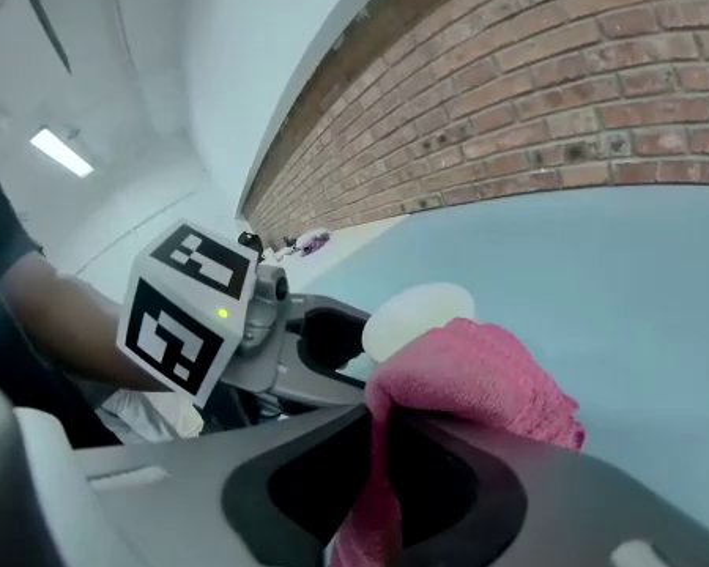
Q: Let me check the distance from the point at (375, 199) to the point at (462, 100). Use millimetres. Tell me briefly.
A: Estimated: 540 millimetres.
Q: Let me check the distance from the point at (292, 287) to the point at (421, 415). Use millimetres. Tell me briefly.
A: Estimated: 703 millimetres.
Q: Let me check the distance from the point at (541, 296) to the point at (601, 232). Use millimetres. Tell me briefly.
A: Estimated: 173 millimetres.
